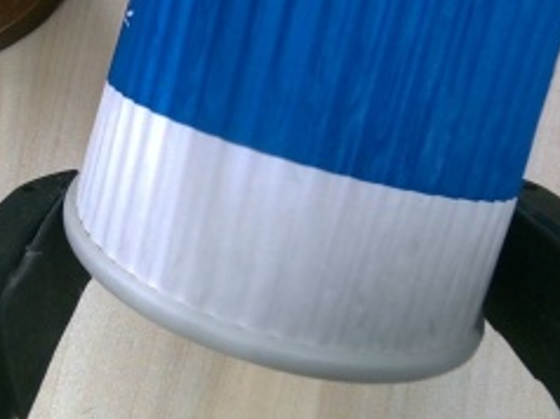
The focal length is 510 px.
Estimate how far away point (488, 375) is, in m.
0.16
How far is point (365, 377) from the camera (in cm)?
6.4
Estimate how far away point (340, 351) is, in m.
0.06
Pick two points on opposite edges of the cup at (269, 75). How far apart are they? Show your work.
Actual span ~ 5.2 cm
Edge pixels: (121, 33), (528, 151)
Apparent span = sqrt((528 - 121)**2 + (151 - 33)**2) = 424 px
